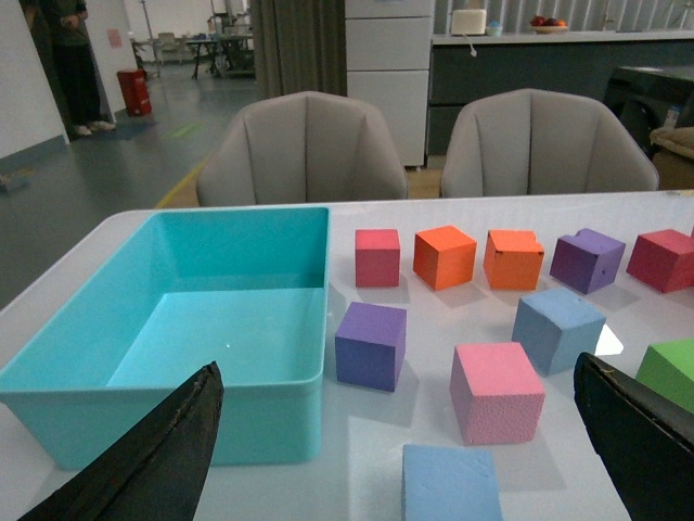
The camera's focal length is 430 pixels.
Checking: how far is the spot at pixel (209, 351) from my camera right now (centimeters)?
Approx. 48.5cm
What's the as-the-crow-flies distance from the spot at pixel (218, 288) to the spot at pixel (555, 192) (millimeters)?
Approx. 827mm
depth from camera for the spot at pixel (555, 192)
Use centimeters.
Approx. 102.5cm
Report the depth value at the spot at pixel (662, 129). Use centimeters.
Approx. 175.4cm
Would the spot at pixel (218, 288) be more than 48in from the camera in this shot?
Nope
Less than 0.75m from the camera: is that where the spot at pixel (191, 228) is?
Yep
